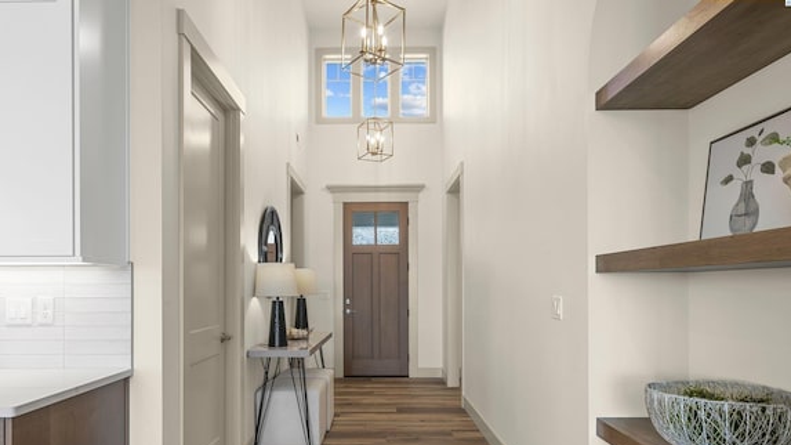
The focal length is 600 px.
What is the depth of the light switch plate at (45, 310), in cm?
241.4
